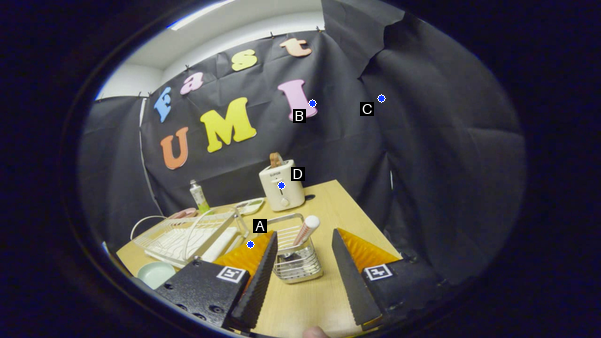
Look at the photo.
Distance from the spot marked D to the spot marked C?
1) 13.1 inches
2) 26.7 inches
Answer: 2
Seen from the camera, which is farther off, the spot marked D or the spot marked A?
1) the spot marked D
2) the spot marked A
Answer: 1
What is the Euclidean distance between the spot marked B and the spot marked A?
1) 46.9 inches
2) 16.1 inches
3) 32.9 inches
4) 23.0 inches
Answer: 3
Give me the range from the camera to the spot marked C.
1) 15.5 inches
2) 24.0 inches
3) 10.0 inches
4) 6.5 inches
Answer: 2
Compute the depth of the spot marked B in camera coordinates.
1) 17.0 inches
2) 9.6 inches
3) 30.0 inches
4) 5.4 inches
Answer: 3
